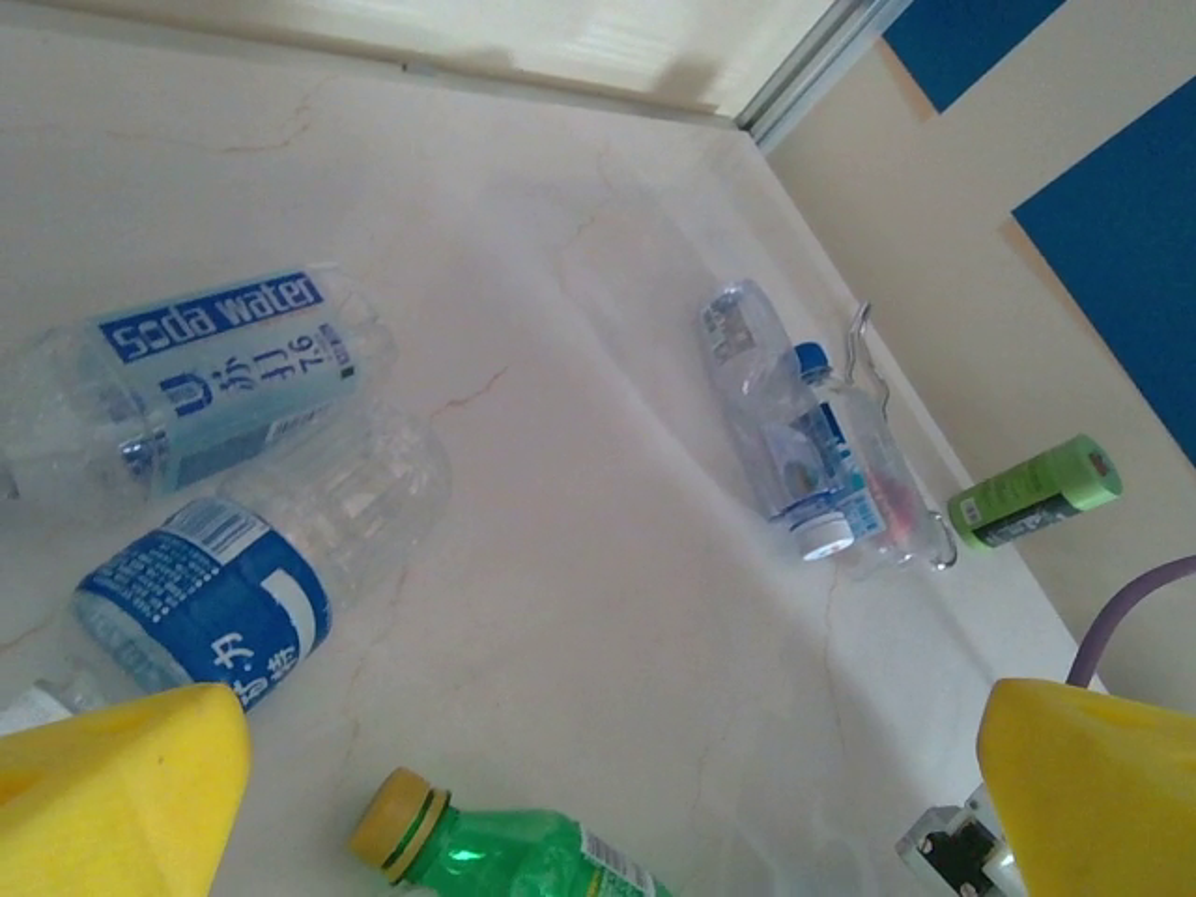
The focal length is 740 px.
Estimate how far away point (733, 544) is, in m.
0.430
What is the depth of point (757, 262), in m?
0.604
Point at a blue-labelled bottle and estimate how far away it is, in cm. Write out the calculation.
Pixel: (774, 415)
Opposite edges: (726, 288), (827, 556)
Size in pixels = sqrt((827 - 726)^2 + (556 - 288)^2) = 286 px
Actual size: about 18.2 cm
Depth = focal length * actual size / size in pixels = 740 * 18.2 / 286 = 47.1 cm
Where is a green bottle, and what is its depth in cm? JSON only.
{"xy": [441, 849], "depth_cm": 23.7}
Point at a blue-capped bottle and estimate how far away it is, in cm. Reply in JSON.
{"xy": [126, 406], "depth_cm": 22.9}
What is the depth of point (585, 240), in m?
0.491
